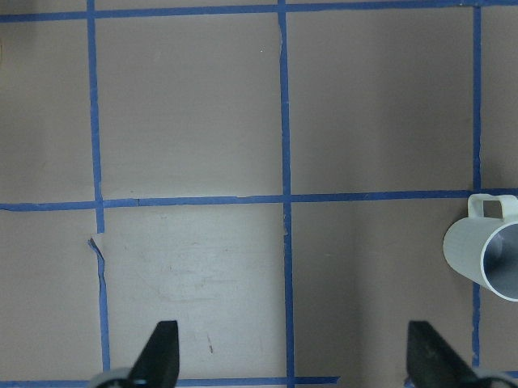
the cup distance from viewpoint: 15.4 inches
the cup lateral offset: right: 8.5 inches
